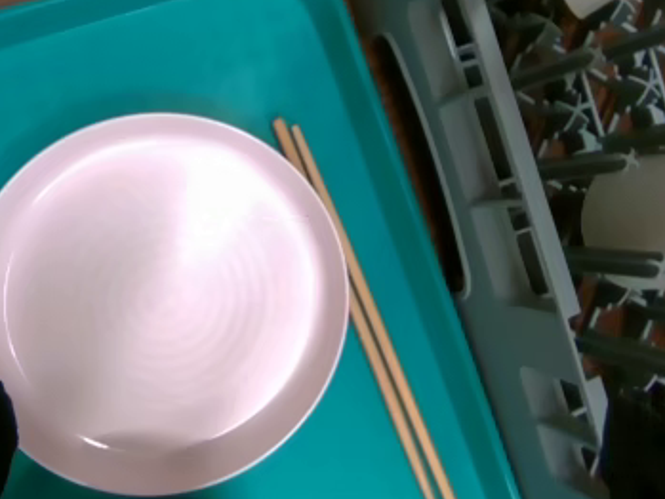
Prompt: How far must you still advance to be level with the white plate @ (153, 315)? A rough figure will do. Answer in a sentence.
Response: Looking down the gripper's axis, the fingertips are behind the white plate @ (153, 315) by 0.19 m.

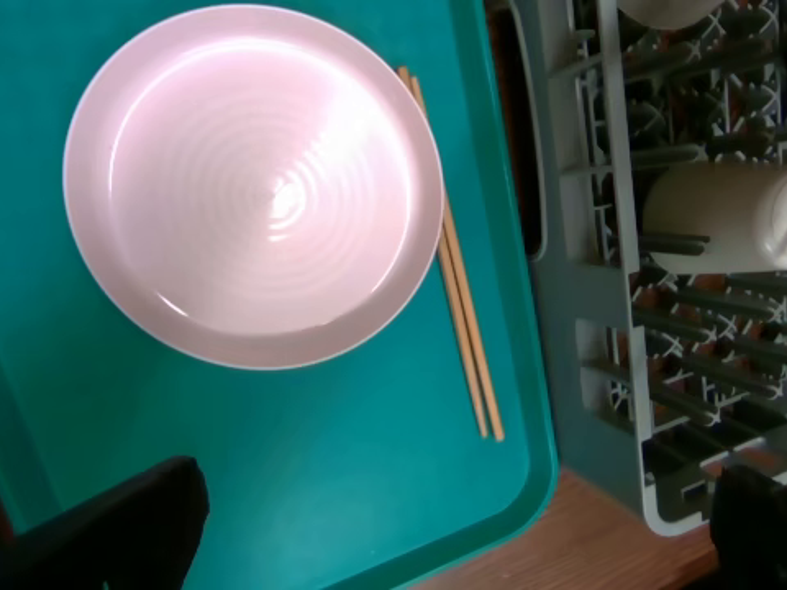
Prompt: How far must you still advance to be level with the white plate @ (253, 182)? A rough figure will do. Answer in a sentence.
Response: Looking down the gripper's axis, the fingertips are behind the white plate @ (253, 182) by 0.21 m.

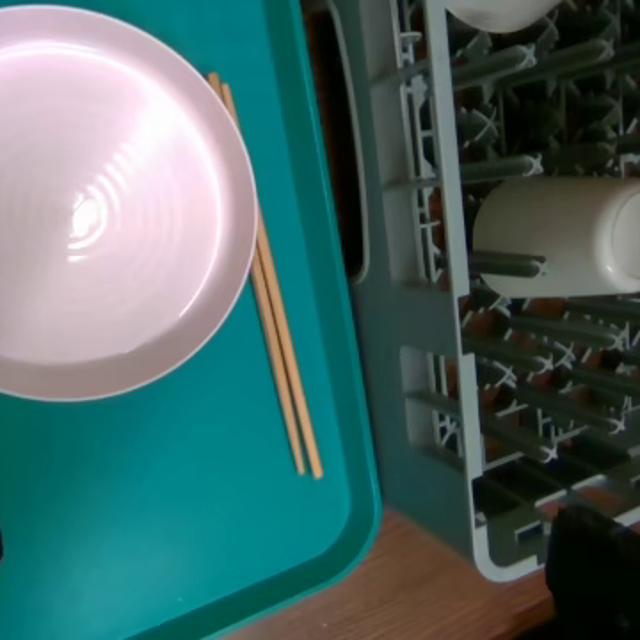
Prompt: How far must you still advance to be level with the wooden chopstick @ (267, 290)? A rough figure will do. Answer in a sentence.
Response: Looking down the gripper's axis, the fingertips are behind the wooden chopstick @ (267, 290) by 0.24 m.

